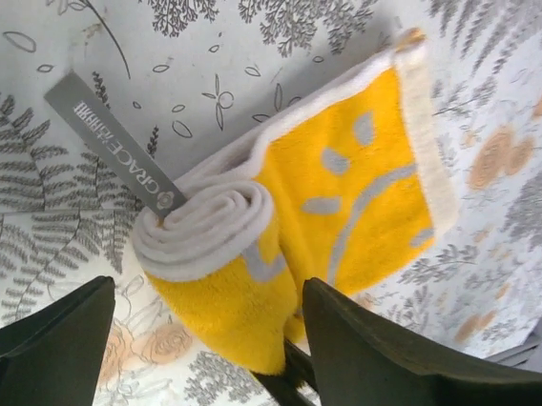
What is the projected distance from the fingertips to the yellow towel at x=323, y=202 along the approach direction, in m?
0.050
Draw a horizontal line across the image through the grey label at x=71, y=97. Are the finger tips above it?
No.
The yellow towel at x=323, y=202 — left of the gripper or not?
No.
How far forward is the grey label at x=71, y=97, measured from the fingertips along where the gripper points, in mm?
34
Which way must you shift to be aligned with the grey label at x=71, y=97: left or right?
left
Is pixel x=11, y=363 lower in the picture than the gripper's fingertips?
Yes.
